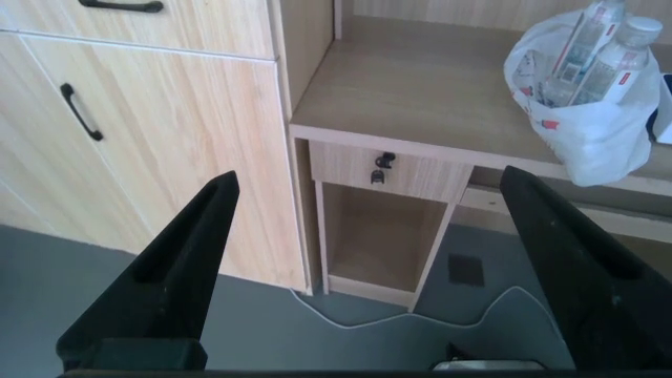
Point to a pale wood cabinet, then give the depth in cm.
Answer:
(158,158), 67.8 cm

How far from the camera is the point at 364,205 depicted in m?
1.059

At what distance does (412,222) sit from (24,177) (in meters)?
1.027

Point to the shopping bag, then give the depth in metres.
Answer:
(599, 125), 0.417 metres

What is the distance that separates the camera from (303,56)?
1.809ft

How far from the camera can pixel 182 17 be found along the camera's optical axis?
451 mm

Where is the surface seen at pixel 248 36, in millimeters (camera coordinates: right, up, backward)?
(-111, 213, -450)

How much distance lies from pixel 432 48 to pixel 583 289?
2.273 feet

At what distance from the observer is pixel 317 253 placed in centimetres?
88.8

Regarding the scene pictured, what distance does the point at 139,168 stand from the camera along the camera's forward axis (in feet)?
2.354

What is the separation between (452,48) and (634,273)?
0.701 metres

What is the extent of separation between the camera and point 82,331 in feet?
0.235

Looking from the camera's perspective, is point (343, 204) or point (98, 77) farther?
point (343, 204)

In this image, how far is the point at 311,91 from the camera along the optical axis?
592mm

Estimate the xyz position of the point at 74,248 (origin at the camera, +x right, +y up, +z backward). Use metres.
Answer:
(-0.861, -0.161, -1.153)

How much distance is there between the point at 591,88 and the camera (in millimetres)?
430

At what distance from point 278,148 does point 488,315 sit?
29.95 inches

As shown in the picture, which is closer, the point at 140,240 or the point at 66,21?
the point at 66,21

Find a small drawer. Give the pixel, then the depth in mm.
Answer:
(383,167), 554 mm

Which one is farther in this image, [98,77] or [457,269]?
[457,269]
